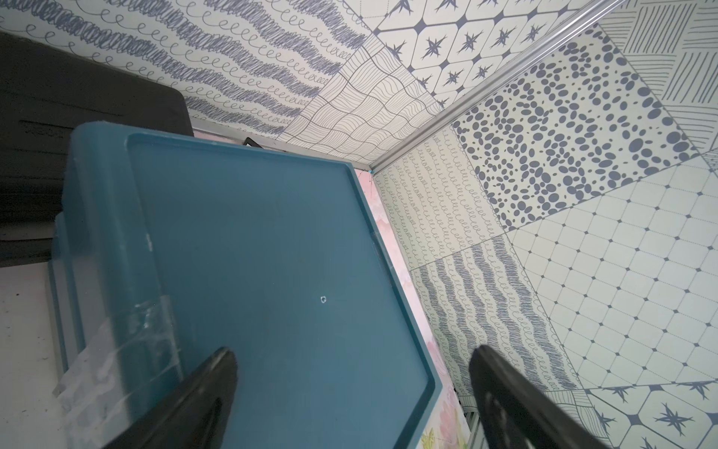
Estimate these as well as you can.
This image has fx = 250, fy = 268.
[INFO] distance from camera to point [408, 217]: 81.1 centimeters.
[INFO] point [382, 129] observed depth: 67.9 centimeters.
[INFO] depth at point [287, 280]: 14.1 centimeters.
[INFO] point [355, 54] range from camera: 42.8 centimeters.
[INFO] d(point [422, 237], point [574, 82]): 49.5 centimeters.
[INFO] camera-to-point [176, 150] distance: 12.3 centimeters.
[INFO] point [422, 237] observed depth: 78.3 centimeters.
